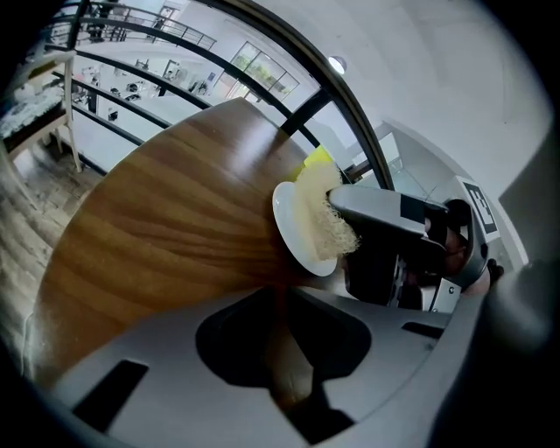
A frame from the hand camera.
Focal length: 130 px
**Question:** How far is the surface at (278, 304) from where the picture was taken? (in inches)
**Answer:** Looks like 4.7 inches.

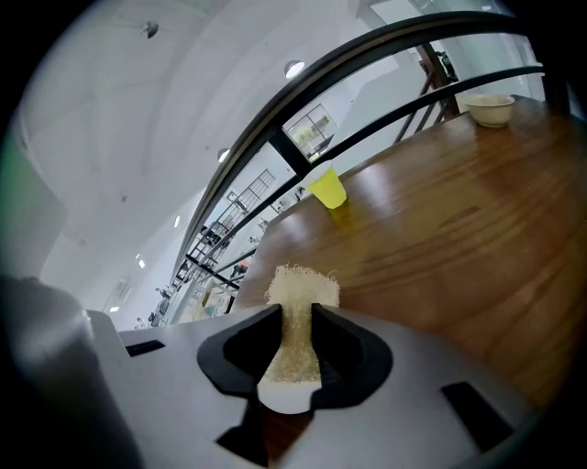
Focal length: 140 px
**Question:** How far is the sponge seen at (299, 311) from where the picture was taken? (in inches)
**Answer:** Looks like 4.0 inches.

